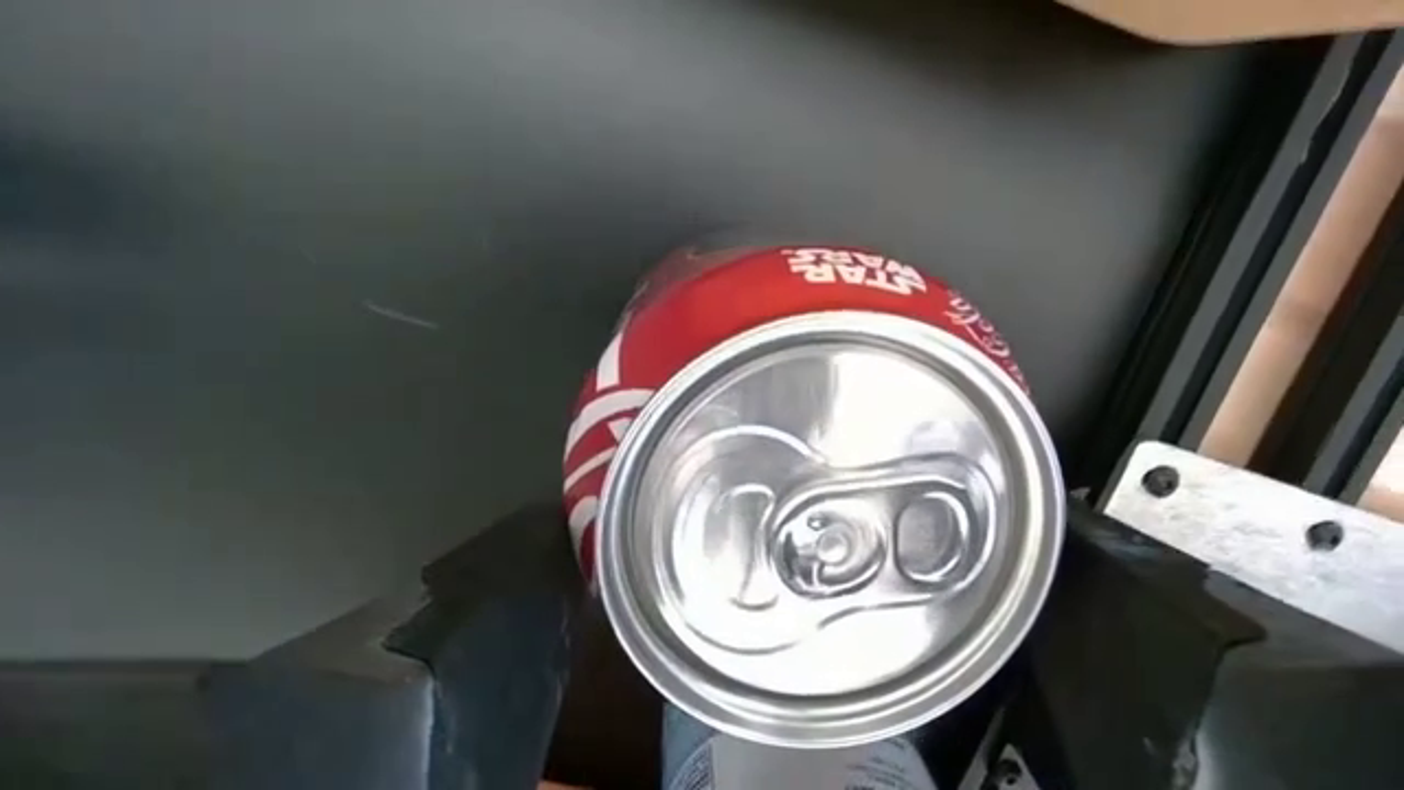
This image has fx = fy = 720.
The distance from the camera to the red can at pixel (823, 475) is 3.1 inches.
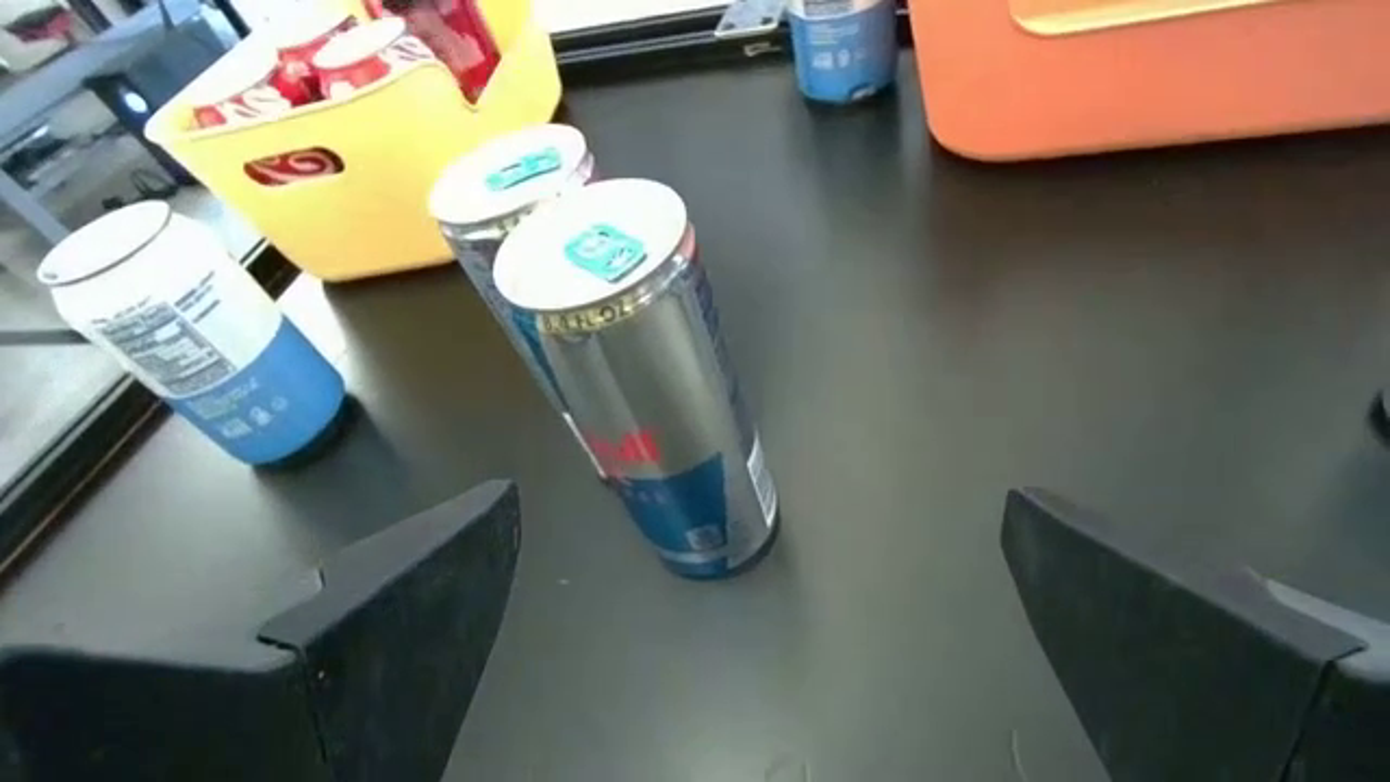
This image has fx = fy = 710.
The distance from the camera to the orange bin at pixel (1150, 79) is 12.5 inches.
